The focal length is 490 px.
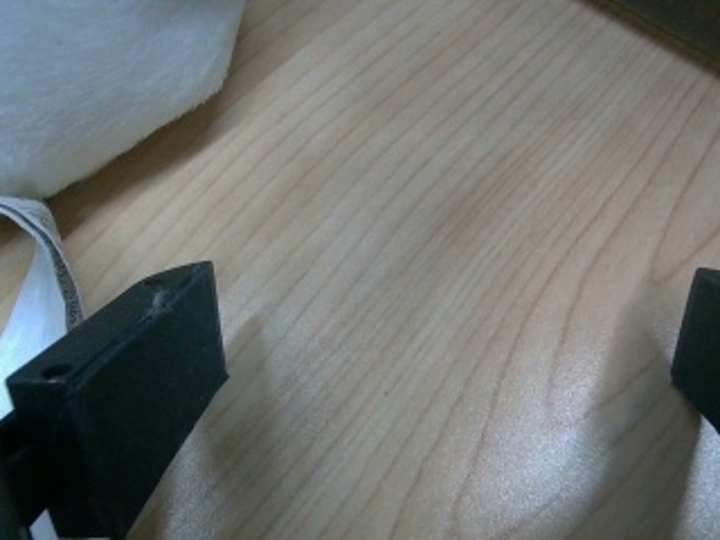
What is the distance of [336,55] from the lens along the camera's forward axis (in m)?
0.136

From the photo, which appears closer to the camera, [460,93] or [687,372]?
[687,372]

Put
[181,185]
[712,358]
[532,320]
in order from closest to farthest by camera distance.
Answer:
1. [712,358]
2. [532,320]
3. [181,185]

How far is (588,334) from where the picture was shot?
0.321 ft

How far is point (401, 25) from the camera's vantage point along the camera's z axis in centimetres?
14.0

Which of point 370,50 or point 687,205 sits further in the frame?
point 370,50

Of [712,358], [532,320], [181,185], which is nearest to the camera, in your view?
[712,358]

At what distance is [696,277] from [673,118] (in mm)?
64

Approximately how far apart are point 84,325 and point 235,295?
0.039 m

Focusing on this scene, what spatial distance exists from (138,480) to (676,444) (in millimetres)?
92

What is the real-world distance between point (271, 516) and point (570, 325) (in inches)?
2.71

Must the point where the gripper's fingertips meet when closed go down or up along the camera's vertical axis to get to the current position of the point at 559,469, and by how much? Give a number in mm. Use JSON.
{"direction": "down", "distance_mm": 29}

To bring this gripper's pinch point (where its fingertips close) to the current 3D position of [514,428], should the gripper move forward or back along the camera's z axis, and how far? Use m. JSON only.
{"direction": "back", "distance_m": 0.021}

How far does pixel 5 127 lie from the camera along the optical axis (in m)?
0.084

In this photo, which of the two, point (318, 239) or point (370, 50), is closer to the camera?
point (318, 239)

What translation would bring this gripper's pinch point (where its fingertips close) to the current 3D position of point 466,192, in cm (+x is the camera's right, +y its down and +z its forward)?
(0.6, -2.6, 0.2)

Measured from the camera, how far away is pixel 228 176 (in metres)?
0.121

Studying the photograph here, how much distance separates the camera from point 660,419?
90 mm

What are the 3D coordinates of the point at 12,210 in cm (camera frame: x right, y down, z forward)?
(-6.2, -1.1, 9.3)

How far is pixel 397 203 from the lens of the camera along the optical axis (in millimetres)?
114

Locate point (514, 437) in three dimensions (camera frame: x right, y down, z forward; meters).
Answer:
(0.029, 0.032, 0.091)

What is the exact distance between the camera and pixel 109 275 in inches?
4.38

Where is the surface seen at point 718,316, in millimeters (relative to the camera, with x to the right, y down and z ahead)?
(57, 7, 73)

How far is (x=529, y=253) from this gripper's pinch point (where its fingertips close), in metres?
0.022

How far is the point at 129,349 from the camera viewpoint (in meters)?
0.066

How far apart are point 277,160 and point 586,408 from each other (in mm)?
89

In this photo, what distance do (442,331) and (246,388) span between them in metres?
0.041
